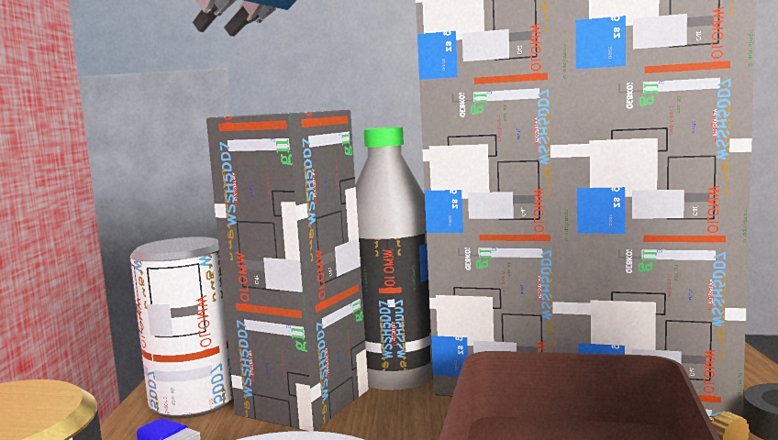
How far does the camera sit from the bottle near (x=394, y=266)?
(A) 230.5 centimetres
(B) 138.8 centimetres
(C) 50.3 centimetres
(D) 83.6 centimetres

(C)

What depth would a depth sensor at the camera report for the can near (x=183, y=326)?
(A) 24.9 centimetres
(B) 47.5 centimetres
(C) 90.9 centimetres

(B)

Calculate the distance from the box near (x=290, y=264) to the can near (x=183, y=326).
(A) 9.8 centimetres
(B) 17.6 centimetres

(A)

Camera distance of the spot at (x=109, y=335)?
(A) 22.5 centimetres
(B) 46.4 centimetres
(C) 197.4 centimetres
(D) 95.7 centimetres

(D)

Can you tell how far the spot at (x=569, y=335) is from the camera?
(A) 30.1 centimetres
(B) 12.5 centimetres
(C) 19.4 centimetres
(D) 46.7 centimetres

(D)

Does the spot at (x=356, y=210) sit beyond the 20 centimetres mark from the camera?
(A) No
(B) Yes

(B)

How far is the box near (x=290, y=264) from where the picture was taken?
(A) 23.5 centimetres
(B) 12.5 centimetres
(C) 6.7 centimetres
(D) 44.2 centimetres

(D)

